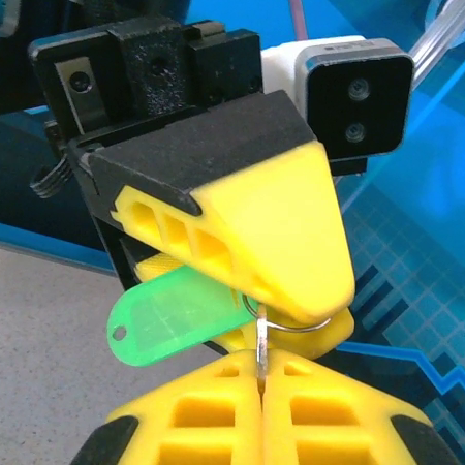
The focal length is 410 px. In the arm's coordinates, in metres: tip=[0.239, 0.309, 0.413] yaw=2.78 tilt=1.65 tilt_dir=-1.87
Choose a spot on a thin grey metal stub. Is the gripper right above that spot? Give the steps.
Thin grey metal stub: at (260, 343)
Going straight down, the gripper lands at: (262, 371)
Error right in the image ~ -0.006 m
Error up in the image ~ -0.006 m (measured in the arm's xy plane; from this camera angle, the point appears above the landing spot)
Image right, in the arm's axes = (cos(yaw), sin(yaw)) = (cos(2.78), sin(2.78)) = (-0.935, 0.354)
Image up, in the arm's axes = (-sin(yaw), cos(yaw)) = (-0.354, -0.935)
Move = error right * image right + error up * image up = -0.006 * (-0.935, 0.354) + (-0.006) * (-0.354, -0.935) = (0.008, 0.003) m
Goal = tip + move = (0.239, 0.309) + (0.008, 0.003) = (0.247, 0.312) m
Distance to move = sqrt(0.008**2 + 0.003**2) = 0.009 m
Lined up (within 0.02 m)? 0.009 < 0.02, so yes
